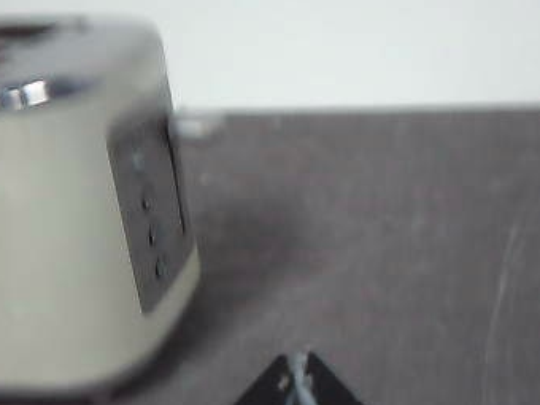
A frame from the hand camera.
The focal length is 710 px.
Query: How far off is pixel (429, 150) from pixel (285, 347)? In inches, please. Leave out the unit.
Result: 12.7
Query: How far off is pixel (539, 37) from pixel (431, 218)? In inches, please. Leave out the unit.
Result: 11.4
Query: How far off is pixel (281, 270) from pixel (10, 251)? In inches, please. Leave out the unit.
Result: 8.3
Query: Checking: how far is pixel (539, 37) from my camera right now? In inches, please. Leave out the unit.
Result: 28.5
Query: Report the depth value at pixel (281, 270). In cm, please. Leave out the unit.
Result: 50.1
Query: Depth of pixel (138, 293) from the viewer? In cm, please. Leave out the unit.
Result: 37.4
